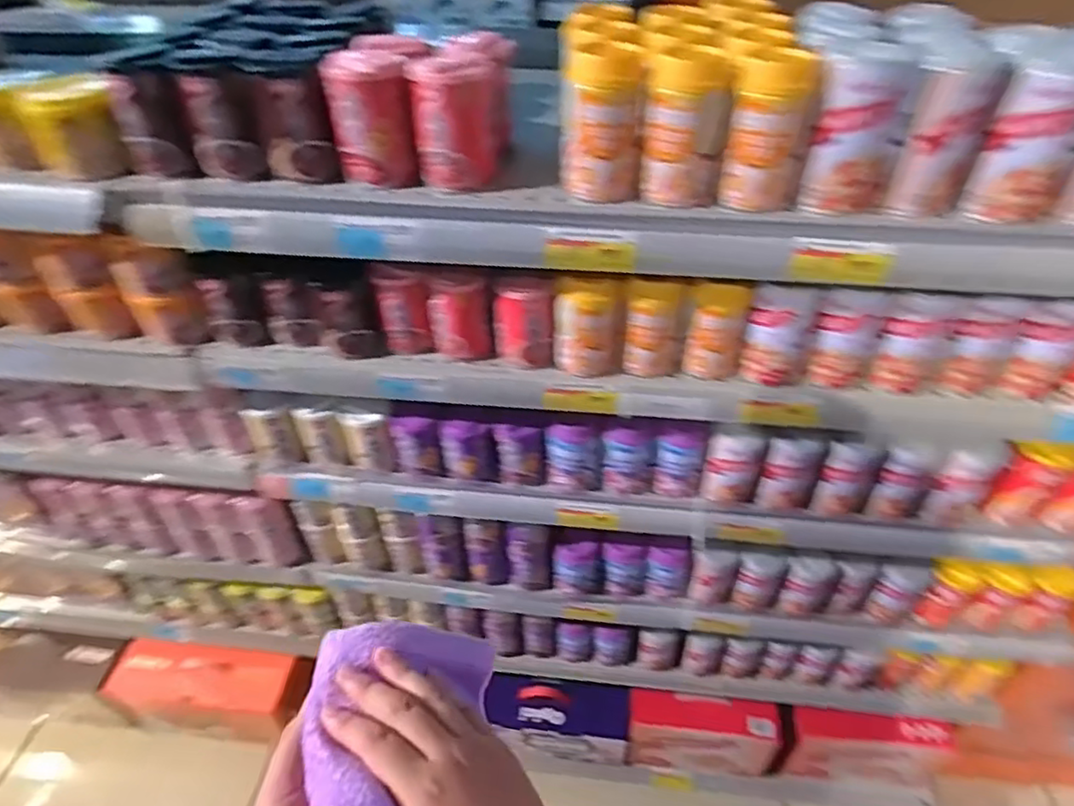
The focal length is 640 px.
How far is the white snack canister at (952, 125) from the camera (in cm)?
52.1
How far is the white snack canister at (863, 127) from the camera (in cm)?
52.2
